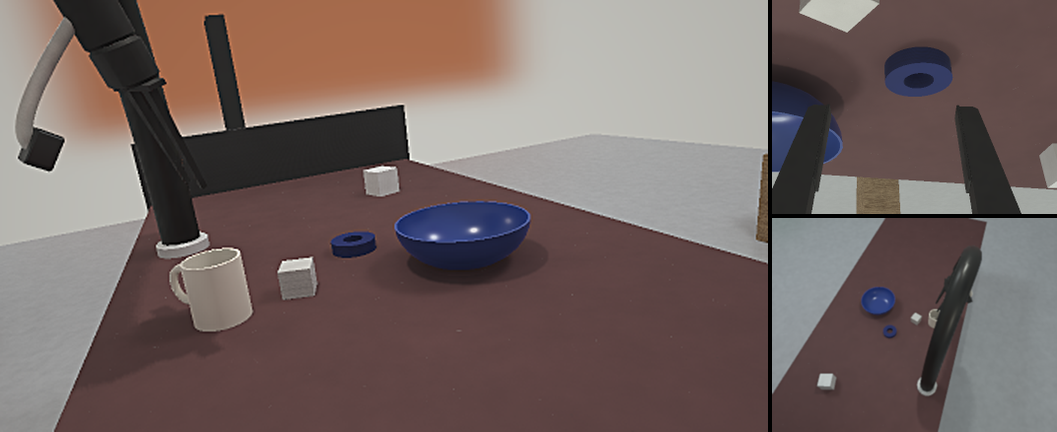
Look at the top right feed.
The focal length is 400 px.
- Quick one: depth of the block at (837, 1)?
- 10.7 in.
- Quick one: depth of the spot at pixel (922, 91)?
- 17.4 in.
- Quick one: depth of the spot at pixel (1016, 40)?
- 15.8 in.
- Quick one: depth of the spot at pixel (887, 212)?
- 112.5 in.
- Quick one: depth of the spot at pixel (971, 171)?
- 4.8 in.
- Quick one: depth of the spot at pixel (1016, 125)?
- 23.5 in.
